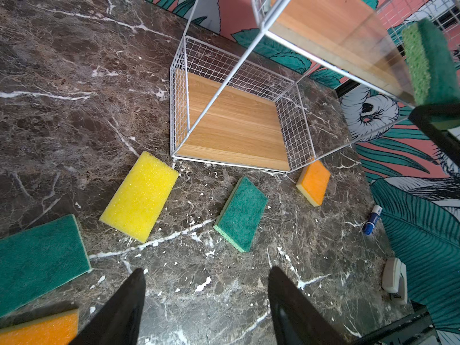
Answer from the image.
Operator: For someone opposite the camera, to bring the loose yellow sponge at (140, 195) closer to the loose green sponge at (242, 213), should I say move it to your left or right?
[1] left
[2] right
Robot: 1
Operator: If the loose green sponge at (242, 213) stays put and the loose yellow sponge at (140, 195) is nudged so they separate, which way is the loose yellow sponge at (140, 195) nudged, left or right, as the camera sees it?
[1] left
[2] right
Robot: 1
